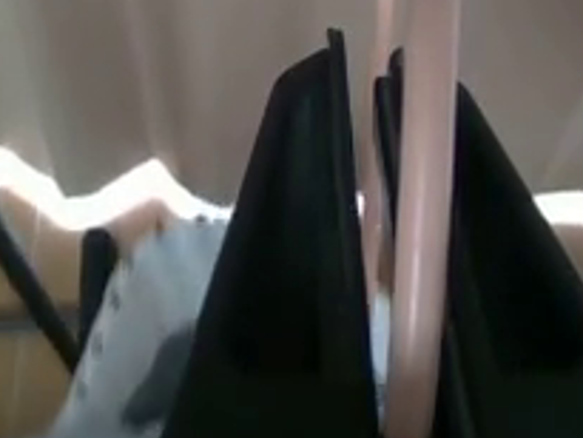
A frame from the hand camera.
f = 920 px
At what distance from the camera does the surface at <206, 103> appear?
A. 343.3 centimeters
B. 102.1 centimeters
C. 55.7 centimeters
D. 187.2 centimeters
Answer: B. 102.1 centimeters
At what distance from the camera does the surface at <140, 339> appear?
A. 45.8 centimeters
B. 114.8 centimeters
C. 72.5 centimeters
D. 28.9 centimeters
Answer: C. 72.5 centimeters
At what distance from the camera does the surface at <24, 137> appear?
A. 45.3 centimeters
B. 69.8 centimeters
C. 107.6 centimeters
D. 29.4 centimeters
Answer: C. 107.6 centimeters
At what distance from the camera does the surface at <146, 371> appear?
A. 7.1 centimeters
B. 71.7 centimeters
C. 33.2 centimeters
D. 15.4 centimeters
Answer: B. 71.7 centimeters
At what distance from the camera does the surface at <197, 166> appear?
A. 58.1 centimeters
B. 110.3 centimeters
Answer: B. 110.3 centimeters
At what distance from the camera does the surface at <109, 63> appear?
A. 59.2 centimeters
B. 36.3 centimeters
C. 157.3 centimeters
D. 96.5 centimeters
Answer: D. 96.5 centimeters
